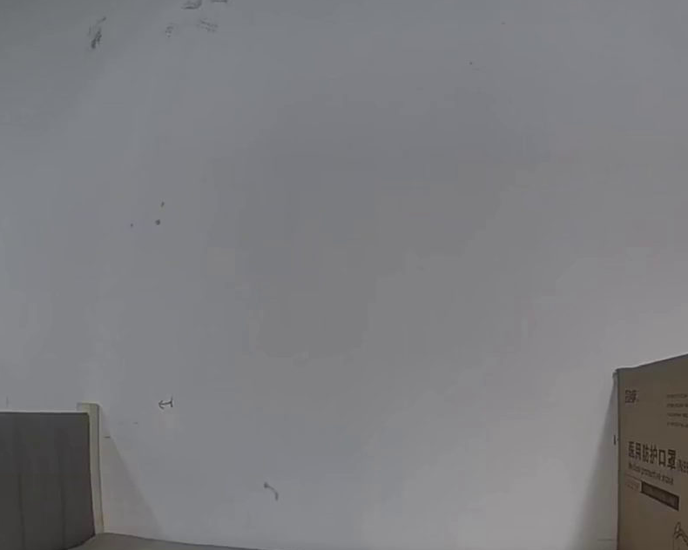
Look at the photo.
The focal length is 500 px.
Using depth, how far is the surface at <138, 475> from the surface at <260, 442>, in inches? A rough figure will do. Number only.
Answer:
17
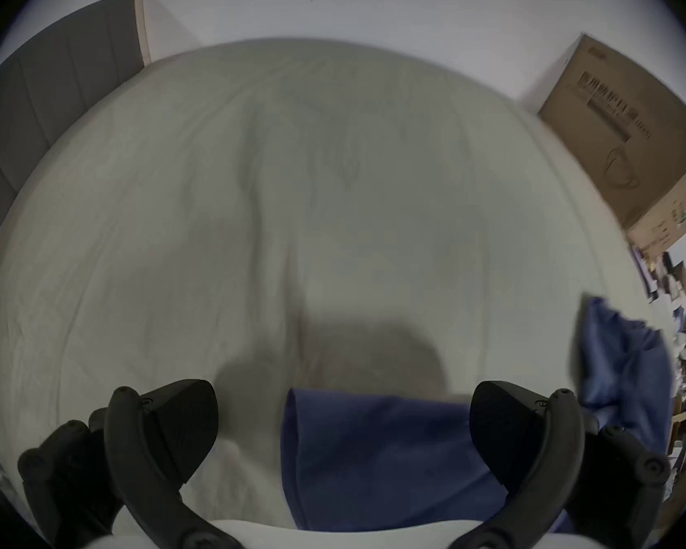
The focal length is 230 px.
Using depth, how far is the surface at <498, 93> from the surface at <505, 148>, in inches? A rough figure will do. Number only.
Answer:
23
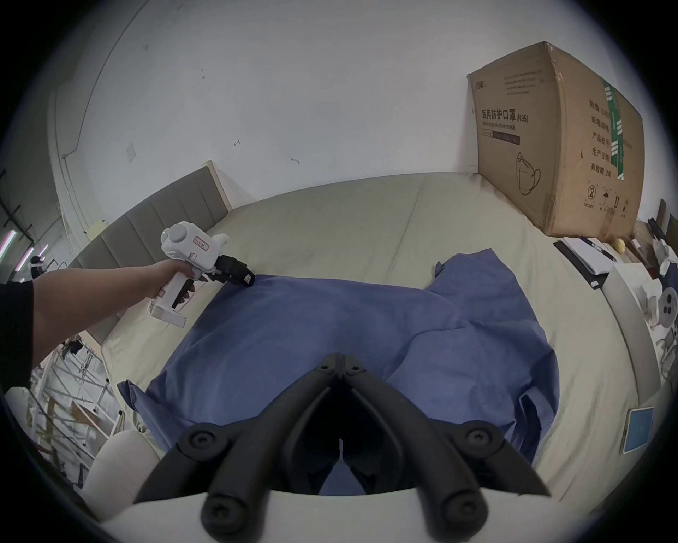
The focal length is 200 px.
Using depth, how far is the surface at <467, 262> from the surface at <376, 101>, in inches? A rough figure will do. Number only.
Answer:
33
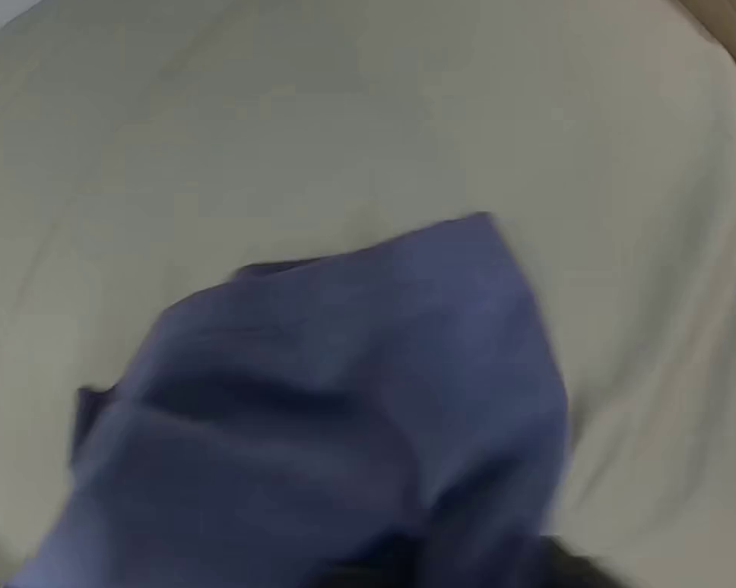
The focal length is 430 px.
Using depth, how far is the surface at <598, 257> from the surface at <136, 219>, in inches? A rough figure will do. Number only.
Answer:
7
